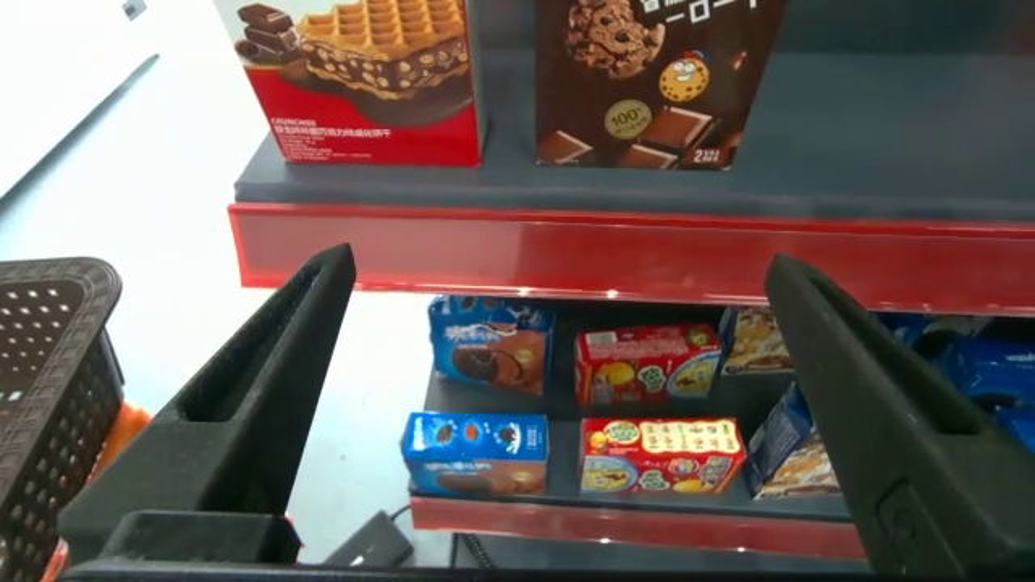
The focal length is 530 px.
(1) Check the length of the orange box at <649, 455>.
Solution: Roughly 151 mm at its longest.
